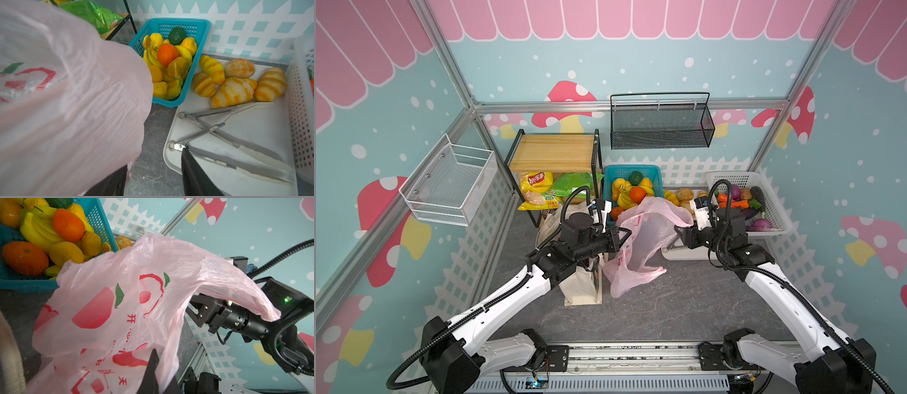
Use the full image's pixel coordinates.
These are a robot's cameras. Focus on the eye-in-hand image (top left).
Relative to the gripper, how far over to the left or right is the white tray at <255, 135> in mm? Roughly is fine. Just the number. Use signs: + is left.
-258
Question for the scene: gripper goes 300 mm ahead in its facing direction — is the white tray at <255, 135> still beyond it? (Y/N)
N.
